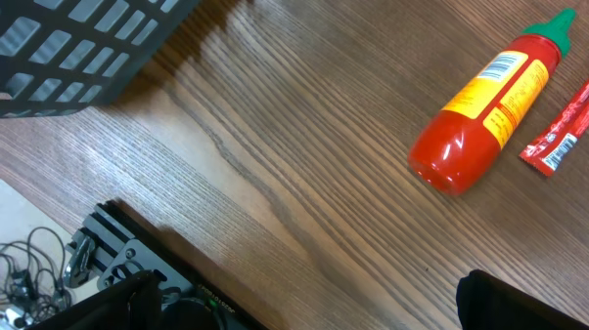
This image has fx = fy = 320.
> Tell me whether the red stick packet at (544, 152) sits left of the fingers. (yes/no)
No.
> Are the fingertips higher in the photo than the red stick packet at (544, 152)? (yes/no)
No.
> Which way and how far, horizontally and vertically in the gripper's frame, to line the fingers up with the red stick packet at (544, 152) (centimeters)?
It's 21.2 centimeters to the right and 3.5 centimeters down in the gripper's frame.
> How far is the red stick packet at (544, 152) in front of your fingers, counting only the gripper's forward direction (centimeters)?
Something like 19.9 centimeters.
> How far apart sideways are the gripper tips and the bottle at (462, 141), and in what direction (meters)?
0.118 meters to the right, roughly.
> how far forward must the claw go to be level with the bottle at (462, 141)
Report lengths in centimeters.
Close to 16.6 centimeters.
